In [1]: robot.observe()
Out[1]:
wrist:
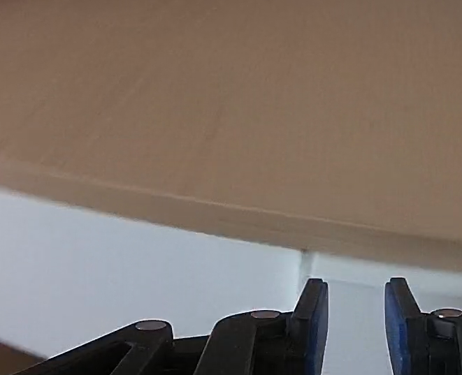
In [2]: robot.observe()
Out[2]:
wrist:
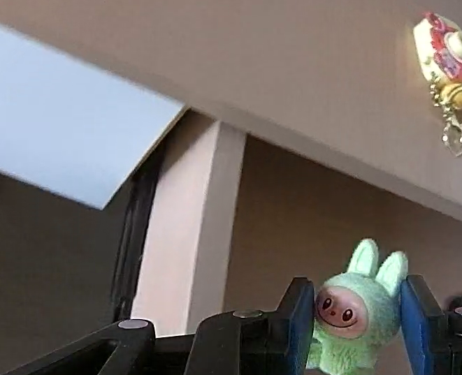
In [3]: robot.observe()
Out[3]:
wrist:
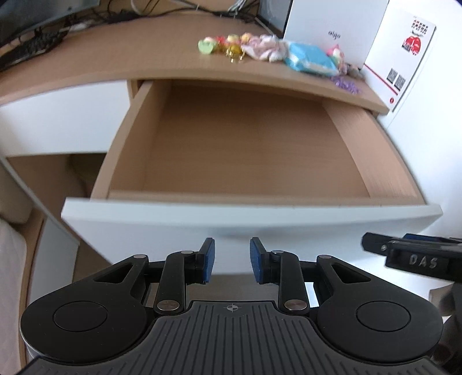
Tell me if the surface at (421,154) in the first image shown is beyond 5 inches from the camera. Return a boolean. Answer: True
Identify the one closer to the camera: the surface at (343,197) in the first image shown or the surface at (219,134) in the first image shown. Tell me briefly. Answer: Should be the surface at (343,197) in the first image shown.
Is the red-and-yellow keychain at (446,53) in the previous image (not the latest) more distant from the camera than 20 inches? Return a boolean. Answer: False
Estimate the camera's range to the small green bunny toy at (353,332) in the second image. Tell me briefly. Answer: It's about 5.2 inches away.
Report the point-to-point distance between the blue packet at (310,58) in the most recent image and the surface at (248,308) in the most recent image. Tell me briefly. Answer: I'd say 12.3 inches.
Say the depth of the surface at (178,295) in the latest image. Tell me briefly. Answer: I'd say 2.6 inches.
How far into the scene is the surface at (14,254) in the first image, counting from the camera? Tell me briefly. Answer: It's roughly 10.5 inches from the lens.
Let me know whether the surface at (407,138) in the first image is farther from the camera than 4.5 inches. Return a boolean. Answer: True
